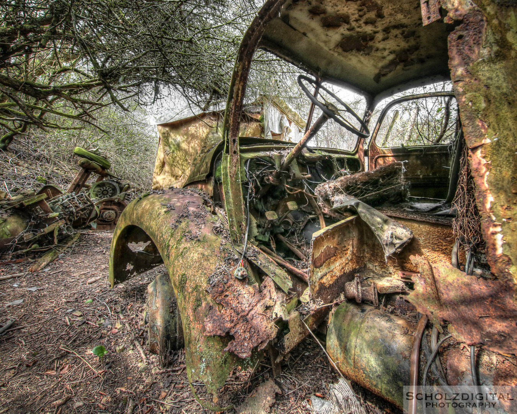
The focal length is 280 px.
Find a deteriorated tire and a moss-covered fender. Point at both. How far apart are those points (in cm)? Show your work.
Deteriorated tire: at (164, 318), depth ≈ 136.8 cm
Moss-covered fender: at (185, 267), depth ≈ 108.9 cm
Difference across the image ≈ 35.6 cm
Depth difference = 136.8 - 108.9 = 27.9 cm
Distance = sqrt(difference across the image^2 + depth difference^2) = sqrt(35.6^2 + 27.9^2) = 45.2 cm
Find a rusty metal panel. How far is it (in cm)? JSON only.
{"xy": [335, 258], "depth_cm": 114.9}
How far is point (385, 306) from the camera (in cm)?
108.7
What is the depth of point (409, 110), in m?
1.859
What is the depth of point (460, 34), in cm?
63.7
